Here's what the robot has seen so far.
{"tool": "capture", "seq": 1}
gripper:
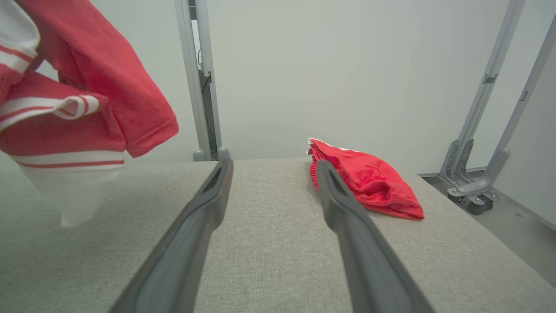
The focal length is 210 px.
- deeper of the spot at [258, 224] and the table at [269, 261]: the spot at [258, 224]
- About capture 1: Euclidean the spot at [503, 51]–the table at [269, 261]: 105.1 cm
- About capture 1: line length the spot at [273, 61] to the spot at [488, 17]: 74.0 cm
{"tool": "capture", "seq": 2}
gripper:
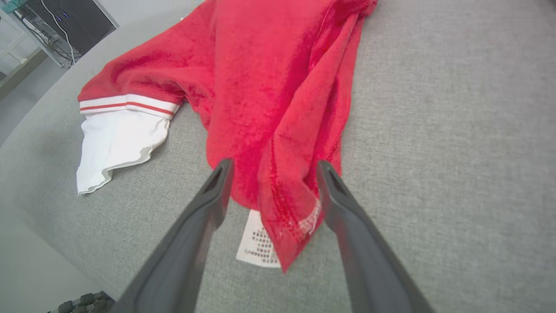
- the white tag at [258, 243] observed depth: 13.7 cm
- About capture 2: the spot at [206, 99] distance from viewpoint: 19.5 cm
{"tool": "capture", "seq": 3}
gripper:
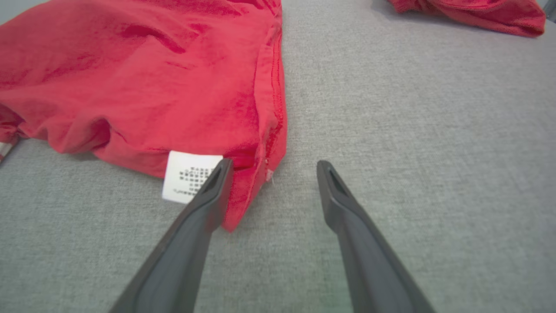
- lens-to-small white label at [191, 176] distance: 9.9 cm
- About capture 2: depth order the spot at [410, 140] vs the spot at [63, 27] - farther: the spot at [63, 27]
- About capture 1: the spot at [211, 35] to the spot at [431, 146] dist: 92.8 cm
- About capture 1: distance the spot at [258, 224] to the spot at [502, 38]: 103.5 cm
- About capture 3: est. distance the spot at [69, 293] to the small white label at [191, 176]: 8.4 cm
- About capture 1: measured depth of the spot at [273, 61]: 66.0 cm
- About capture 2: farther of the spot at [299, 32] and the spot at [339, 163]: the spot at [299, 32]
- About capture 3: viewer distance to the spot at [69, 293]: 9.7 cm
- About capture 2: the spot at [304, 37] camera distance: 17.1 cm
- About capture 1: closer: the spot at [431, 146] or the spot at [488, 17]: the spot at [488, 17]
